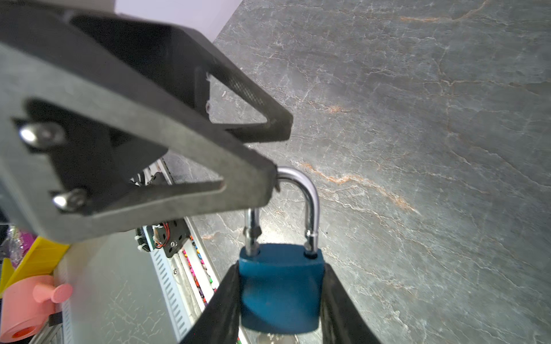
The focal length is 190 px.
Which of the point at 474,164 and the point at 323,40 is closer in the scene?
the point at 474,164

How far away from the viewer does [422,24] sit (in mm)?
293

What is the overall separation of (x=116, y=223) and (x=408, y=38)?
398mm

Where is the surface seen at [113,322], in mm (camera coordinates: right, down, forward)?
(-380, 336, 443)

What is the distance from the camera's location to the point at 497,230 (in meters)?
0.207

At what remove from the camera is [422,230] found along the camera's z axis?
0.771ft

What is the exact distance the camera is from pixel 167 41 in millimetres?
103

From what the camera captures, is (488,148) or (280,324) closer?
(280,324)

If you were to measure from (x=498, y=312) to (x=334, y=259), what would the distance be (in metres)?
0.163

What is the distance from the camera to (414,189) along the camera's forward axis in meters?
0.248

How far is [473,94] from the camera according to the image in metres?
0.244

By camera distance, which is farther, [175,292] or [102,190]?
[175,292]

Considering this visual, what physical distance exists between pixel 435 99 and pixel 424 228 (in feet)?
0.531

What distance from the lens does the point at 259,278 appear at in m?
0.082

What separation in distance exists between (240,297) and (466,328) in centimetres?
26.5

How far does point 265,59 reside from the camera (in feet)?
1.395

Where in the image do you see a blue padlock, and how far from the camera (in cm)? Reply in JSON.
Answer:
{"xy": [280, 291], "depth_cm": 8.0}

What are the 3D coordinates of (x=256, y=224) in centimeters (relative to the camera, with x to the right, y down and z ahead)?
(-1.0, 2.5, 8.7)
